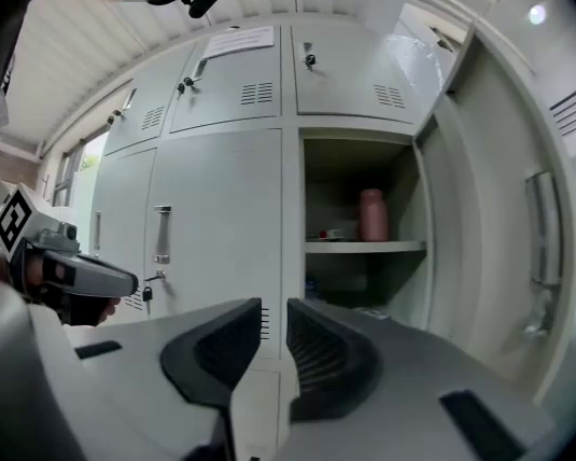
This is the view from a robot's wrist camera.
- Compared to point (149, 294), how much farther from the lens is point (142, 255) in centimetres? Roughly is fine.
- 5 cm
- Is the pink bottle at (374, 217) farther from the camera than point (236, 154)?
- yes
- Given 50 cm, is point (385, 134) nearer the camera than that?
- yes
- How far off is point (166, 112) from whoever took this picture in centimetres? Roughly is fine.
- 29 cm
